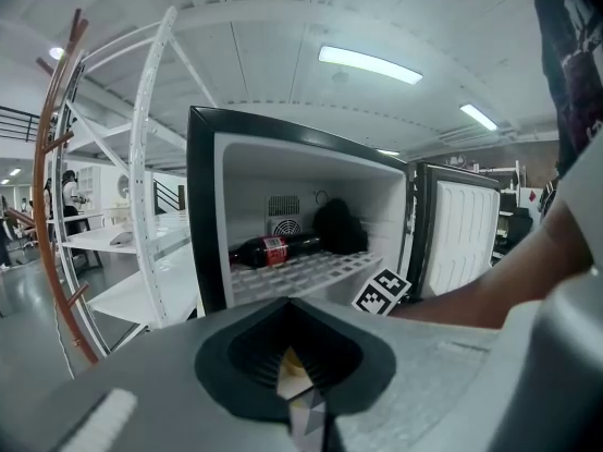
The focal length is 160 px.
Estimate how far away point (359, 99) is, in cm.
243.0
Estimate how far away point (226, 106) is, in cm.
265.1
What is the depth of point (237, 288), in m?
0.25
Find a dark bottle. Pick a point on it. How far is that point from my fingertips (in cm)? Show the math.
Where the fingertips would meet: at (296, 291), depth ≈ 11.0 cm
Dark bottle: at (258, 252), depth ≈ 30.1 cm
Forward = object depth - fingertip depth = 30.1 - 11.0 = 19.1 cm
Right of the fingertips ≈ -5.9 cm
Down from the fingertips ≈ 1.5 cm
Straight-line distance = sqrt(forward^2 + right^2 + down^2) = sqrt(19.1^2 + (-5.9)^2 + 1.5^2) = 20.0 cm
